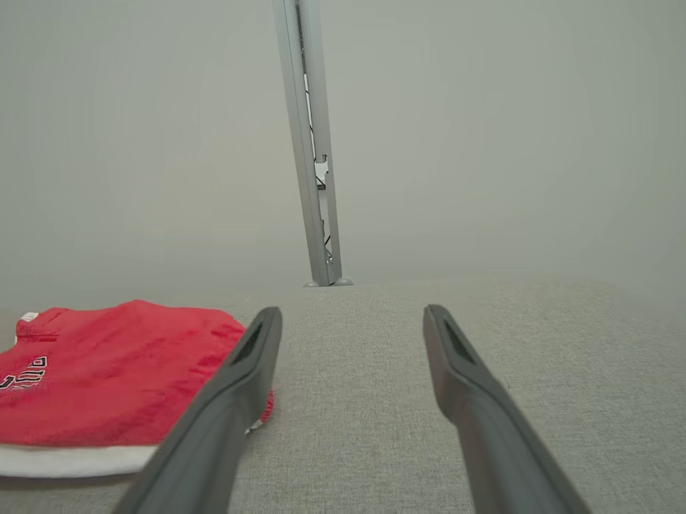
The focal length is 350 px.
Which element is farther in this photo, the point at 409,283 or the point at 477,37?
the point at 477,37

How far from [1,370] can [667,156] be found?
1014 millimetres

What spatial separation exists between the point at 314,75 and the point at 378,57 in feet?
0.380

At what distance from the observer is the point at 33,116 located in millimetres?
673

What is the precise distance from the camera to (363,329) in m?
0.356

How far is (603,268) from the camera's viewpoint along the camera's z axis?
0.735 meters

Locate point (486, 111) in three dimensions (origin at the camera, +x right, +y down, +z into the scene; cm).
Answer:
(26.2, -26.4, 65.3)

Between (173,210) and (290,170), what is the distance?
25.7cm

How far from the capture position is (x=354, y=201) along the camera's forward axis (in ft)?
2.386

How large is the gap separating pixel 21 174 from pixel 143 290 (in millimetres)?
323

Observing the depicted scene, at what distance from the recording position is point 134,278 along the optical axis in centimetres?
78.3

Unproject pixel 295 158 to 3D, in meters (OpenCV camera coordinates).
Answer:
(-0.092, -0.189, 0.696)

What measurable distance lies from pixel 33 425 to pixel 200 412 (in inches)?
9.58

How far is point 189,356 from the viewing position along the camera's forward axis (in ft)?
0.897

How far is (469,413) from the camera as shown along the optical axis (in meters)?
0.073

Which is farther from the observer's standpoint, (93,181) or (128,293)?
(128,293)

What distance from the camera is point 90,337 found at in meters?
0.308

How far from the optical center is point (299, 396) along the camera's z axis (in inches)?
10.59

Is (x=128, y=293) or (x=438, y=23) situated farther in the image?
(x=128, y=293)

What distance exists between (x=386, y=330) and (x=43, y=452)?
279mm

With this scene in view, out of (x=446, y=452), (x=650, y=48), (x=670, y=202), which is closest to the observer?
(x=446, y=452)

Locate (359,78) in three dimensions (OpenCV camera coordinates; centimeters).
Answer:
(3.0, -31.8, 65.1)

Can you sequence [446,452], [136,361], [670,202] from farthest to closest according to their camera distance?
1. [670,202]
2. [136,361]
3. [446,452]
